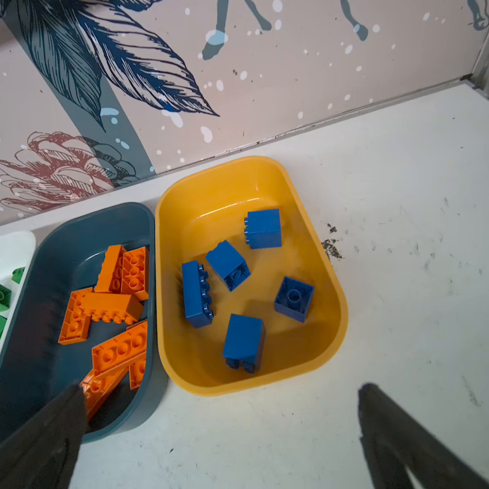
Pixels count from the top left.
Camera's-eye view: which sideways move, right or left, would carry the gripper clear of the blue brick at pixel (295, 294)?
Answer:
Left
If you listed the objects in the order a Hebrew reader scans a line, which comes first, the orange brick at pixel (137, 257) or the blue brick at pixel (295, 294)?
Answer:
The blue brick
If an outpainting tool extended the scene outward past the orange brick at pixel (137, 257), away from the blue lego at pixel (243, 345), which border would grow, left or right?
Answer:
Left
